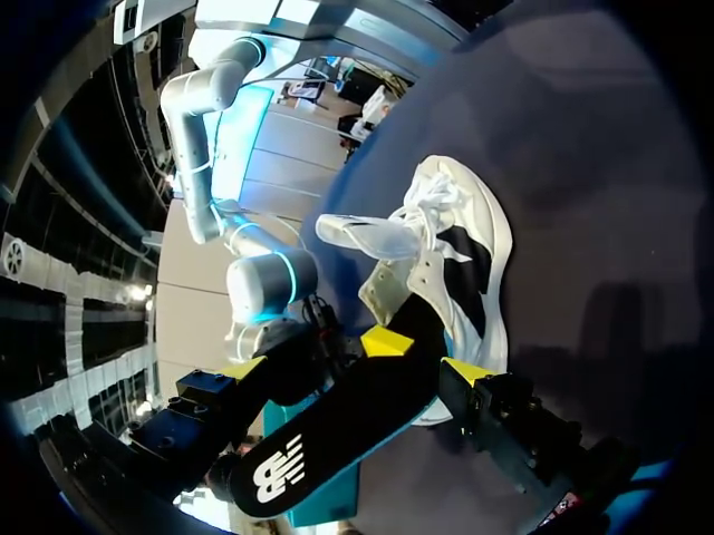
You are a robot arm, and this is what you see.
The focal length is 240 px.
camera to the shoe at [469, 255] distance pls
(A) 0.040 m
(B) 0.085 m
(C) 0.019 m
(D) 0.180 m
D
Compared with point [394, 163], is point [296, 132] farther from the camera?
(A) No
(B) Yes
B
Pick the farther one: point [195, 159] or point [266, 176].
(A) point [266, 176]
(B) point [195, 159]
A
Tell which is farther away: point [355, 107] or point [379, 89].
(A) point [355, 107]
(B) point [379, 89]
A
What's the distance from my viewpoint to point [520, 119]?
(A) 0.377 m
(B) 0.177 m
B
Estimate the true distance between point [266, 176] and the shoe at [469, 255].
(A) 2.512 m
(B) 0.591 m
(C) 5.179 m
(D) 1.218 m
A
